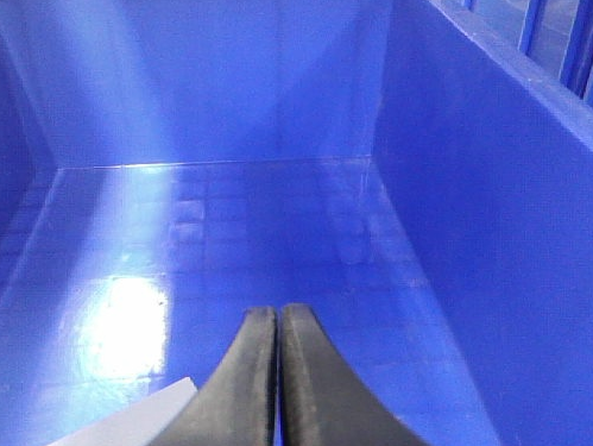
the surface at (x=96, y=211) or the surface at (x=484, y=95) in front	The surface at (x=484, y=95)
camera depth of the surface at (x=335, y=275)	16.2 in
the surface at (x=307, y=276) distance to camera	16.2 in
closest between the surface at (x=499, y=389) and the surface at (x=106, y=239)	The surface at (x=499, y=389)
sensor-to-surface at (x=76, y=389) distance	13.0 in
